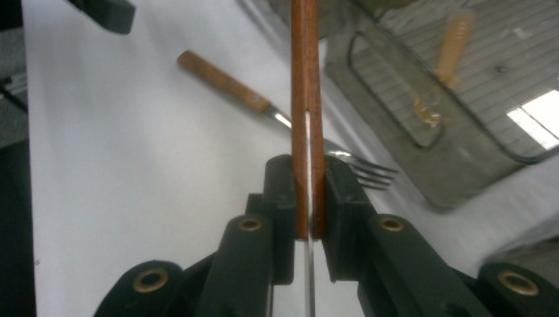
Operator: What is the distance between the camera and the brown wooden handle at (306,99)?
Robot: 0.093 metres
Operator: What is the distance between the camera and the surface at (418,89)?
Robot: 0.150 metres
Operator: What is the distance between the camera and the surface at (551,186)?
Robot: 0.191 metres
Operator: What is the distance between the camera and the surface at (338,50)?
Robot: 0.209 metres
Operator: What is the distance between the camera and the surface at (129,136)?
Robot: 0.221 metres
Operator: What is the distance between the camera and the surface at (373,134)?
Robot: 0.213 metres
